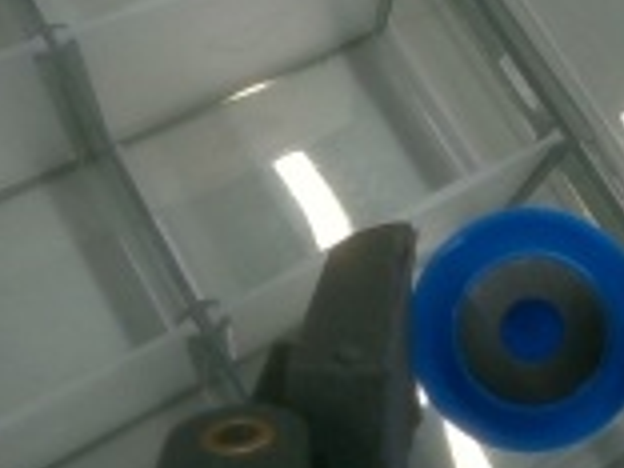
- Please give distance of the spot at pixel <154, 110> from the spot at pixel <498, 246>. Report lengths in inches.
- 3.8 in
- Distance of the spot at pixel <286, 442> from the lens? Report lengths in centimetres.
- 6.8 cm
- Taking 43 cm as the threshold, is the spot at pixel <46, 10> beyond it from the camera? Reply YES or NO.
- NO
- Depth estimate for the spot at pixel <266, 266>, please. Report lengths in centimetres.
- 16.7 cm
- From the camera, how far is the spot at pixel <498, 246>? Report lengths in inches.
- 3.3 in
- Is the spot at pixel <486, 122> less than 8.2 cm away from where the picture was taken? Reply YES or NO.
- NO
